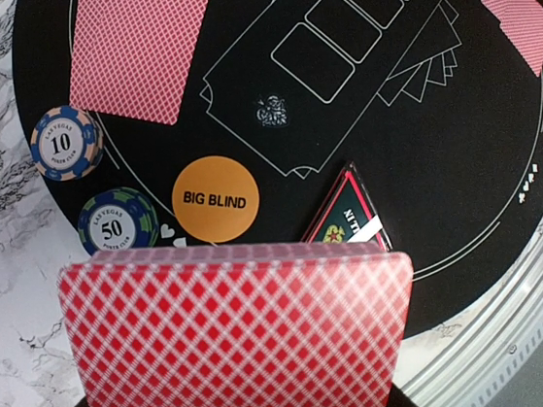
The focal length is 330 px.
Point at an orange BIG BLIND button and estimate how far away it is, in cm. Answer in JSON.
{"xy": [215, 191], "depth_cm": 18.3}
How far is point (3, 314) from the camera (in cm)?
18.5
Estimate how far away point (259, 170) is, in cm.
18.7
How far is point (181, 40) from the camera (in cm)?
17.6
